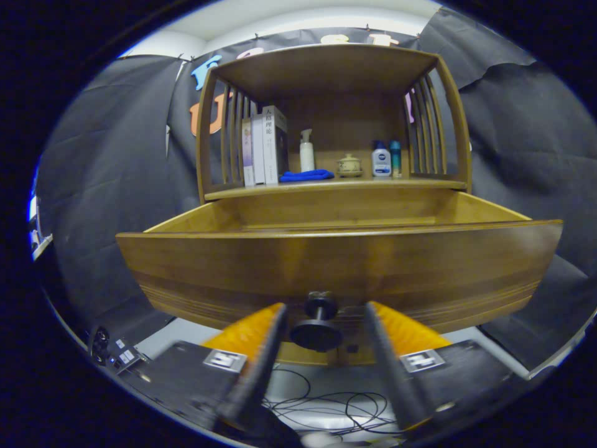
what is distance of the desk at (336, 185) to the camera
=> 33.4 centimetres
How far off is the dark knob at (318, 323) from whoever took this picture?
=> 10.9 centimetres
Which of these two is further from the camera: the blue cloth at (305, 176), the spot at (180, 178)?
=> the spot at (180, 178)
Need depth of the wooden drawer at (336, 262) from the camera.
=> 13.5 centimetres
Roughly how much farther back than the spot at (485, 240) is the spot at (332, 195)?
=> 29.3 centimetres
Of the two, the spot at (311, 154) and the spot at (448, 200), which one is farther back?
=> the spot at (311, 154)
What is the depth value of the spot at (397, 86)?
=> 42.3 centimetres
